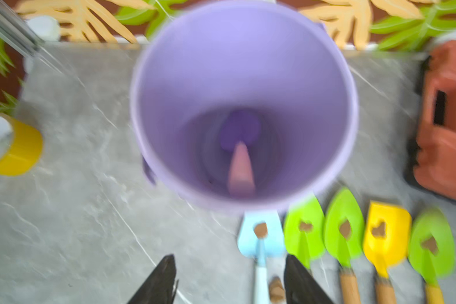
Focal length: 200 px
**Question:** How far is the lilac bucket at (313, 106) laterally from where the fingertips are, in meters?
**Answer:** Right by 0.097 m.

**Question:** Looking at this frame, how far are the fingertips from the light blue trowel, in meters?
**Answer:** 0.233 m.

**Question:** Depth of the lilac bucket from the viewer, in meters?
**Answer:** 0.223 m.

